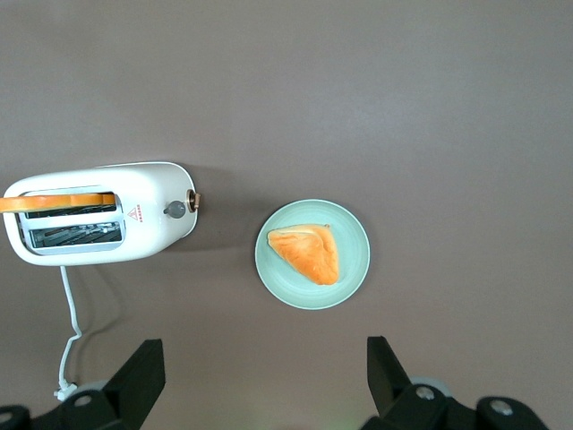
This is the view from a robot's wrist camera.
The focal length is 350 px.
### Would you mind estimating how wide the triangular pastry is?
Approximately 10.3 cm

### Test: the green plate width greater than 30 cm? Return a boolean.
False

### please estimate depth for the cream-white toaster
Approximately 46.2 cm

